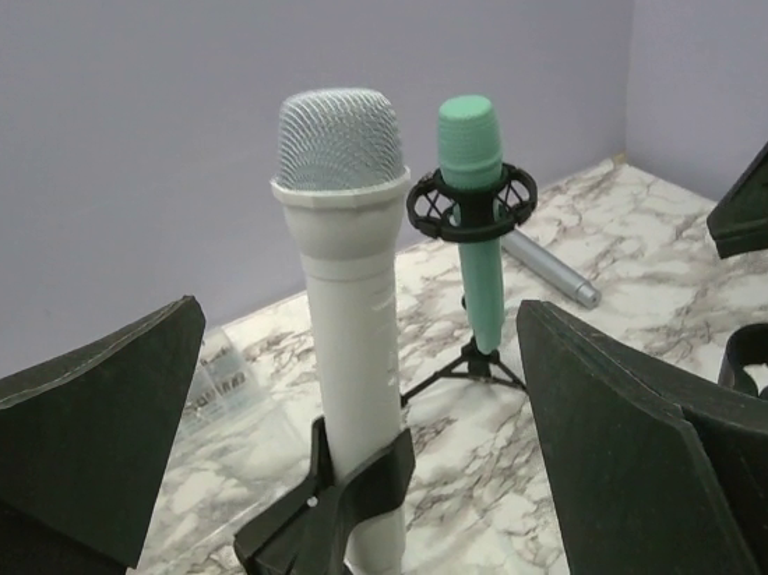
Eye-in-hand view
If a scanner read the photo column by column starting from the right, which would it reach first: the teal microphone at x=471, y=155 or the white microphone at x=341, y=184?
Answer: the teal microphone
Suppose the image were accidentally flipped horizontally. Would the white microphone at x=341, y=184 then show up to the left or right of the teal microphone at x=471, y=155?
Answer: right
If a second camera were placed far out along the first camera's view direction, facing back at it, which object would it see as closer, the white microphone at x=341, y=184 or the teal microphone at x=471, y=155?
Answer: the teal microphone
